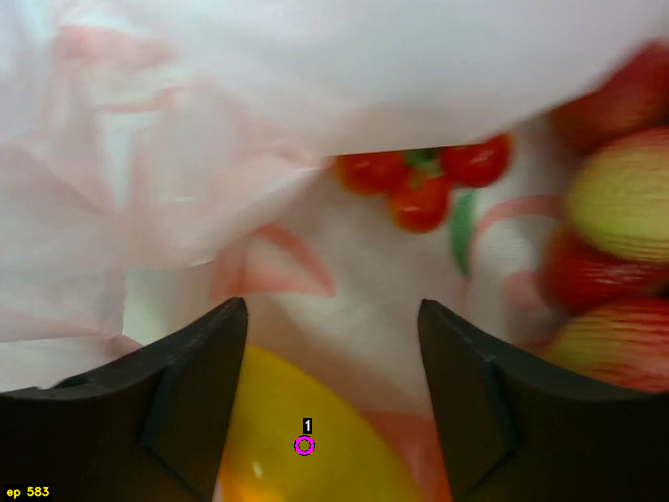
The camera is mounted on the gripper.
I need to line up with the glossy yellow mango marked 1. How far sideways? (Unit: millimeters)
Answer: 7 mm to the left
